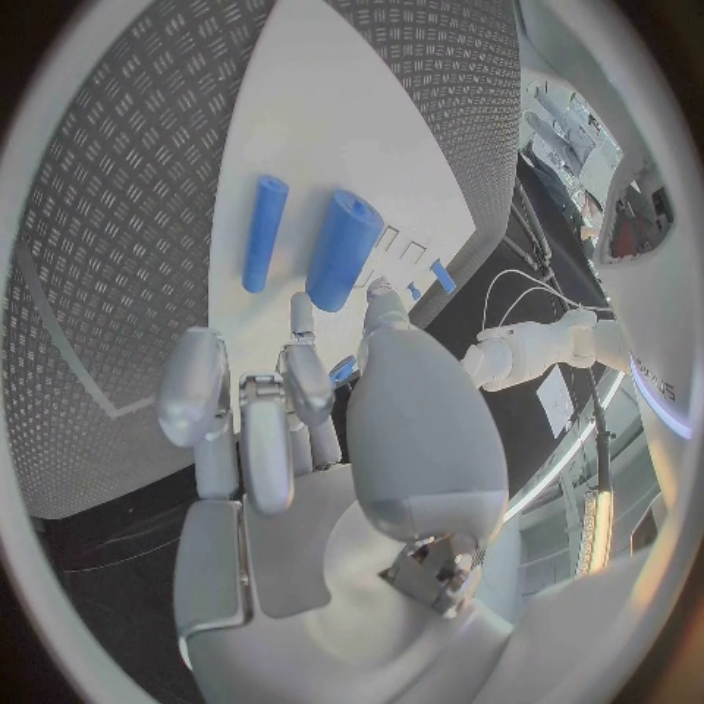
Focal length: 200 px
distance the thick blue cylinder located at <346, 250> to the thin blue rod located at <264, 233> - 46 mm
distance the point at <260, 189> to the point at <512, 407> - 1265 mm
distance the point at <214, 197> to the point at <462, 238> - 355 mm
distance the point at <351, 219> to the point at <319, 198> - 25 mm
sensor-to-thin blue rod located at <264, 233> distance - 79 mm
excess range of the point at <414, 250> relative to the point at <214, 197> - 102 mm
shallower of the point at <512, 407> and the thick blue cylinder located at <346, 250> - the thick blue cylinder located at <346, 250>
